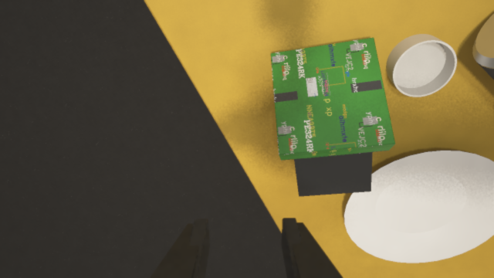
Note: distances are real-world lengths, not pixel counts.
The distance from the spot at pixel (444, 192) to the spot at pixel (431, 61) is 13.4 cm.
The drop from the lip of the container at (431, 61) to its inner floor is 1.3 cm.
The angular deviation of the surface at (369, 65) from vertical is 40°.
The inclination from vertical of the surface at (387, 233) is 61°.
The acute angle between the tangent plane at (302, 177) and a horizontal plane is 0°.
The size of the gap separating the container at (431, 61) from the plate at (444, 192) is 5.2 cm.
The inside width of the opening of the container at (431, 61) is 3.9 cm.
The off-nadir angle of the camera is 33°.
